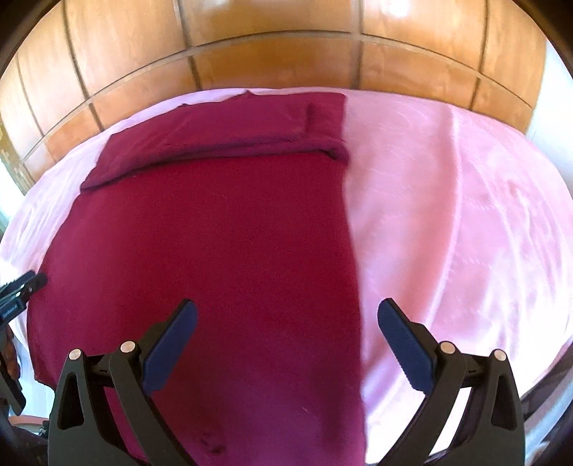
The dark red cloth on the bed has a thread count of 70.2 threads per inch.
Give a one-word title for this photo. Laundry
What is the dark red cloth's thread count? 70.2 threads per inch
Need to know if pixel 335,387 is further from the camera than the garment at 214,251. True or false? False
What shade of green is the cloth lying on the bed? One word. Maroon
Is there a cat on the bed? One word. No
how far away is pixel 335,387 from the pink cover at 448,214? 184 mm
